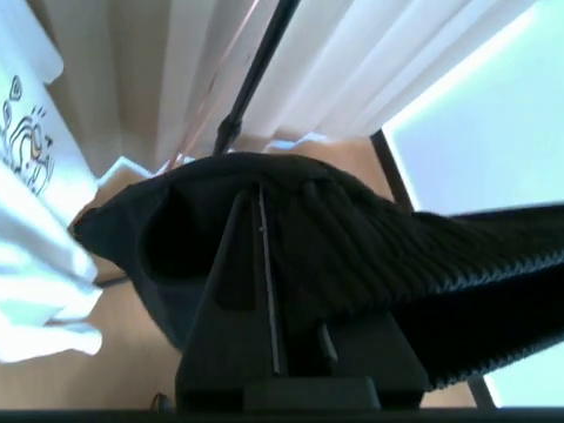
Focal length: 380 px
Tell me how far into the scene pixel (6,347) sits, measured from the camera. ~407 mm
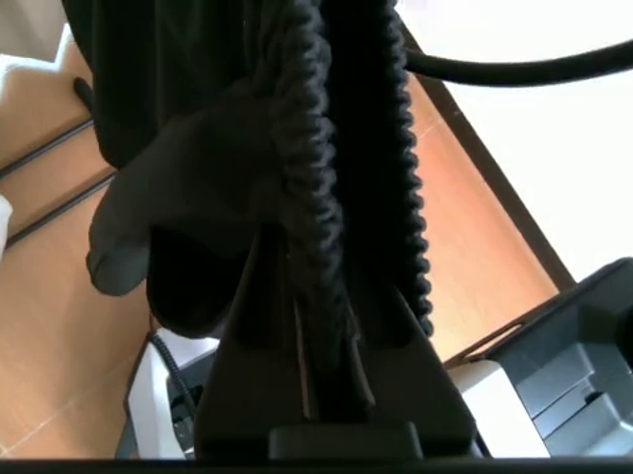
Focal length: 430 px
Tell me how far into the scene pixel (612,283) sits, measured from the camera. ~487 mm
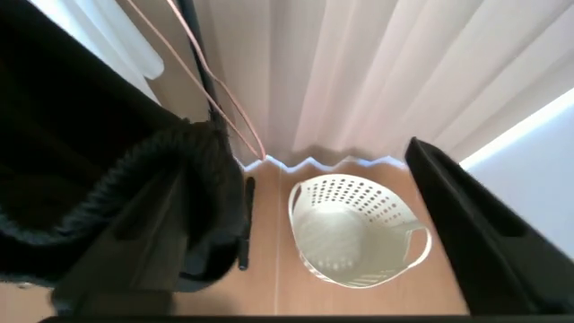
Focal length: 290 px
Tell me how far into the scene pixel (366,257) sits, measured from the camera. ~1157 mm
